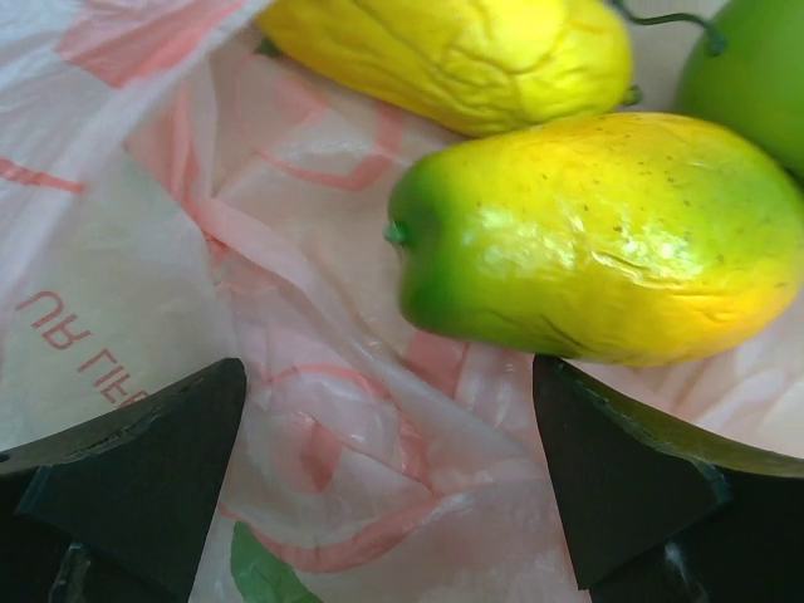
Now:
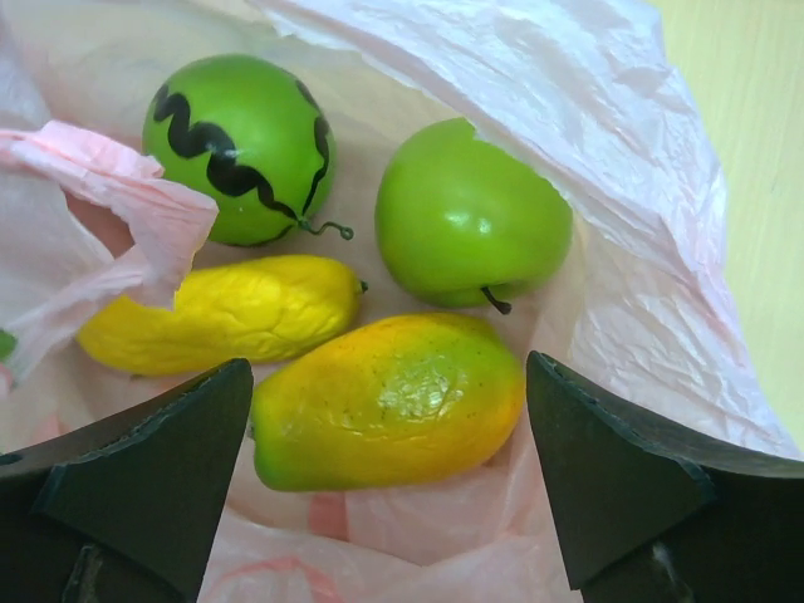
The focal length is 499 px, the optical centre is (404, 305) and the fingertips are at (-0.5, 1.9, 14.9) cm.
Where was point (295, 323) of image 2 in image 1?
[548, 87]
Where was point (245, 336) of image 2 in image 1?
[476, 62]
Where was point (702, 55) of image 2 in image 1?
out of view
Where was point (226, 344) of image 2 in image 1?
[441, 60]
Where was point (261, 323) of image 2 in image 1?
[510, 58]
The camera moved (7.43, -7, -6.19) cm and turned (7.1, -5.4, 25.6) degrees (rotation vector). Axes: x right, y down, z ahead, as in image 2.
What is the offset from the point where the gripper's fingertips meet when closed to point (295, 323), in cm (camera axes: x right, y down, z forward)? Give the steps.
In image 1: (548, 87)
Lens distortion: small
Corrected for the turn = (548, 87) rotated by (-7.1, 5.4, -25.6) degrees = (497, 103)
Disparity in y = 103 - 323 = -220 px
Pixels from centre = 103 - 305 = -202 px
Depth = (focal length * move down - pixels from centre * move ahead) / disparity = (499 * (-7) - (-202) * (-6.19)) / (-220) = (-3493 - 1250.38) / (-220) = -4743.38 / (-220) = 21.6 cm
Right of the camera = (x - centre x) * depth / focal length = (295 - 404) * 21.6 / 499 = -4.7 cm
Down from the camera = (y - centre y) * depth / focal length = (323 - 305) * 21.6 / 499 = 0.8 cm
From the fingertips = (right, down, depth) - fingertips = (-4.7, 0.8, 21.6) - (-0.5, 1.9, 14.9) = (-4.2, -1.1, 6.7) cm
Between the fingers? no
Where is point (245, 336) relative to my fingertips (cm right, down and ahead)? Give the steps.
In image 1: (476, 62)
Lens distortion: small
Corrected for the turn = (476, 62) rotated by (-7.1, 5.4, -25.6) degrees = (423, 114)
Disparity in y = 114 - 336 = -222 px
Pixels from centre = 114 - 305 = -191 px
Depth = (focal length * move down - pixels from centre * move ahead) / disparity = (499 * (-7) - (-191) * (-6.19)) / (-222) = (-3493 - 1182.29) / (-222) = -4675.29 / (-222) = 21.1 cm
Right of the camera = (x - centre x) * depth / focal length = (245 - 404) * 21.1 / 499 = -6.7 cm
Down from the camera = (y - centre y) * depth / focal length = (336 - 305) * 21.1 / 499 = 1.3 cm
From the fingertips = (right, down, depth) - fingertips = (-6.7, 1.3, 21.1) - (-0.5, 1.9, 14.9) = (-6.2, -0.6, 6.2) cm
Between the fingers? no
